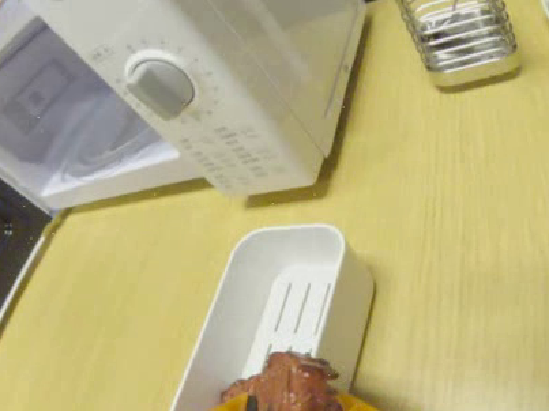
Need to know the nearer one: the surface at <292, 178> or the microwave seen at <172, 42>. Answer: microwave seen at <172, 42>
If you stretched a string from the microwave seen at <172, 42> straight to the surface at <0, 116>, how long would it be? Use cm. A rough figure will do. Digits only. Answer: 37
What's the distance between the surface at <42, 155> and the surface at <399, 23>? Use cm. A rough figure will do. Digits only. Answer: 45
